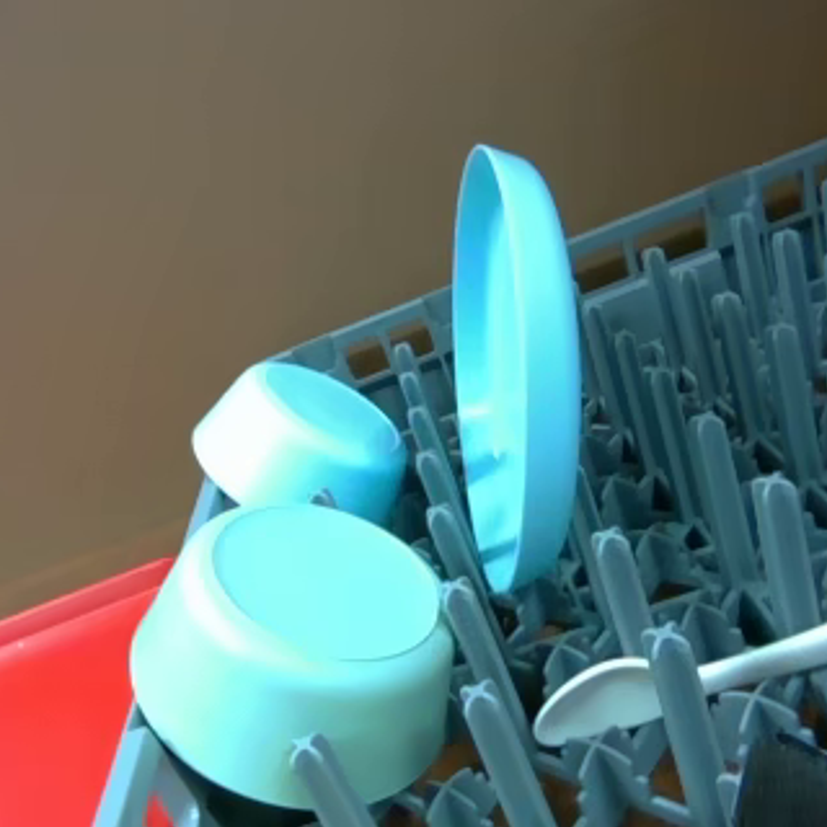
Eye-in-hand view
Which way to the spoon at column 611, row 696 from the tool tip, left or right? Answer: Confirmed: right.
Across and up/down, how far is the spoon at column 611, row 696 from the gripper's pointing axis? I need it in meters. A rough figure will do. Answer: You'd move 0.09 metres to the right and 0.12 metres down.
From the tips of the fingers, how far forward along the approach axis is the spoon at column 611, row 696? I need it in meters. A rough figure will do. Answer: Still 0.15 metres.
